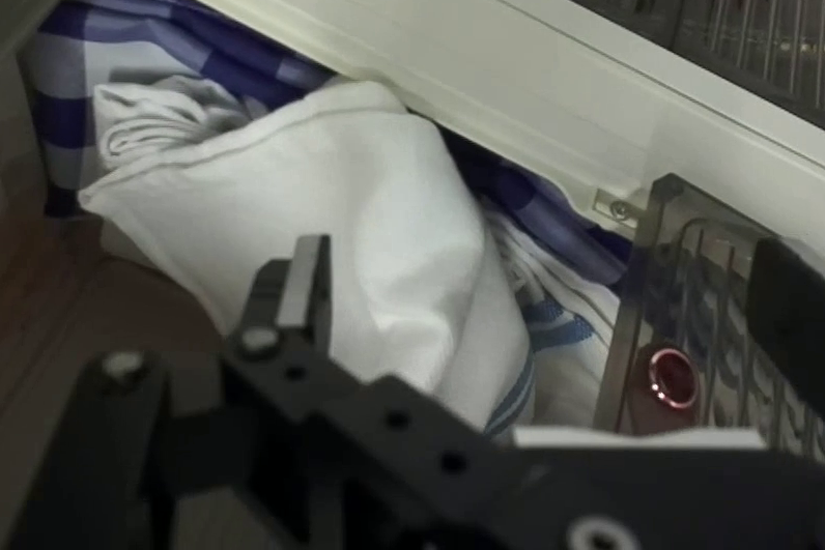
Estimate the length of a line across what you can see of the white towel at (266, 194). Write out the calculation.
True size ~ 15.7 cm
Edges: (100, 131), (508, 286)
Apparent size = sqrt((508 - 100)**2 + (286 - 131)**2) = 436 px
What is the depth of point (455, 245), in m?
0.23
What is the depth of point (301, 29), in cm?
24.6
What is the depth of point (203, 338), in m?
0.48
